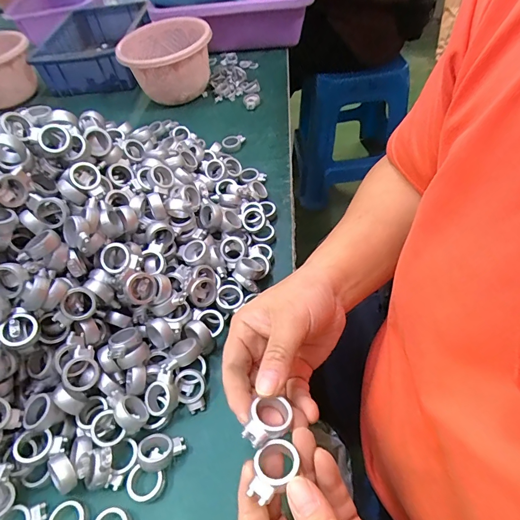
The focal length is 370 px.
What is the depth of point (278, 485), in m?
0.198
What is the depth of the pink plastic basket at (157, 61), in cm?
55.2
